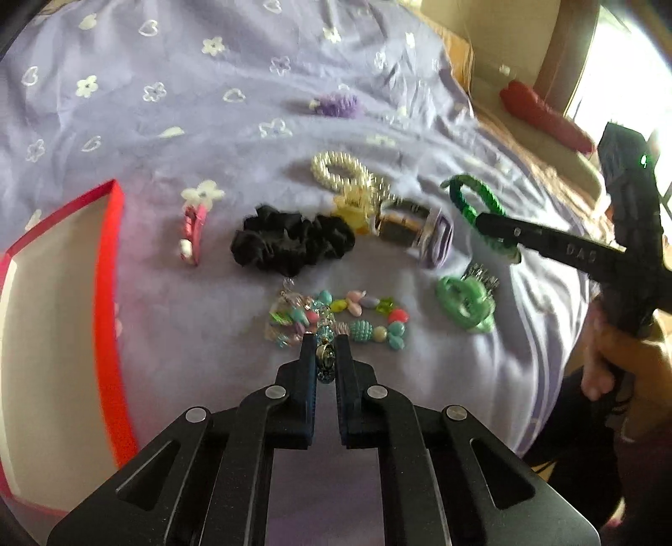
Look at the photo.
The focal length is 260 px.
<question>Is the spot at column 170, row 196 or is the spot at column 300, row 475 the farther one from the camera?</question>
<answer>the spot at column 170, row 196</answer>
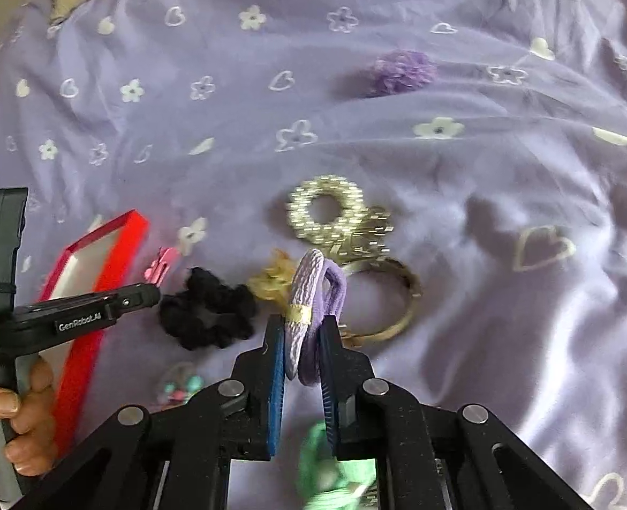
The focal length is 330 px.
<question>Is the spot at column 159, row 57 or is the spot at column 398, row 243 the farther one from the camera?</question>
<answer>the spot at column 159, row 57</answer>
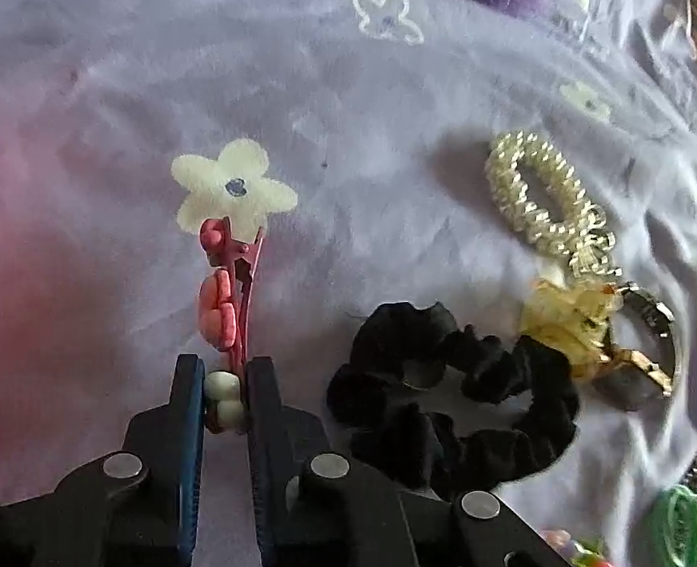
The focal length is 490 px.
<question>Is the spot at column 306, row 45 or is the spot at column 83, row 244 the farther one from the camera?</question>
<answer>the spot at column 306, row 45</answer>
